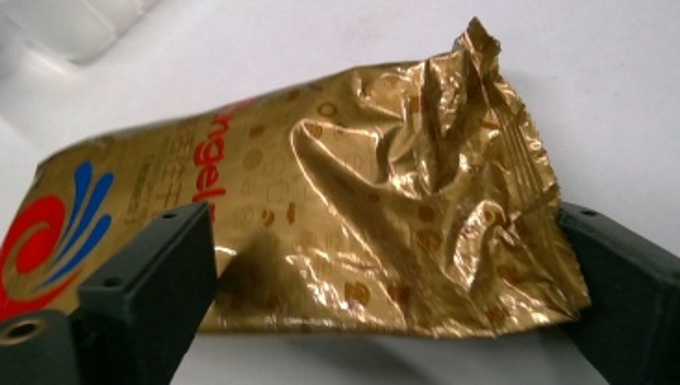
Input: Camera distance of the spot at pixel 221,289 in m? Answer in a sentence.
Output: The spot at pixel 221,289 sits about 0.093 meters away.
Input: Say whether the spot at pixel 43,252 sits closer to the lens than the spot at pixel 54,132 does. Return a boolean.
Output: True
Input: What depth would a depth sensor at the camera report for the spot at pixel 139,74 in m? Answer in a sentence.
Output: That's 0.231 meters.
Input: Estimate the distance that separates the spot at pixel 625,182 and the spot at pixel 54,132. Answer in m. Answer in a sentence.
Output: That's roughly 0.272 meters.
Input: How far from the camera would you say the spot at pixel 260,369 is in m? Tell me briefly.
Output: 0.120 meters.
